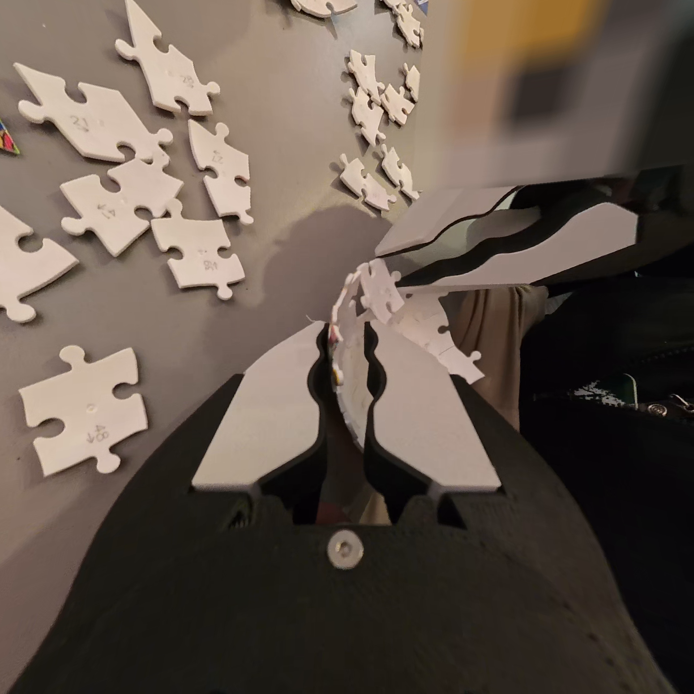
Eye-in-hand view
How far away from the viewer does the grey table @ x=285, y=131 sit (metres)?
Approx. 0.156 metres

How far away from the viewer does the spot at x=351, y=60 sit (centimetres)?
Approx. 19.5 centimetres

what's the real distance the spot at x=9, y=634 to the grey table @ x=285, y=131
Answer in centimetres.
Approx. 21.4 centimetres

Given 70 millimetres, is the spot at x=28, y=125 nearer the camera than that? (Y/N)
N

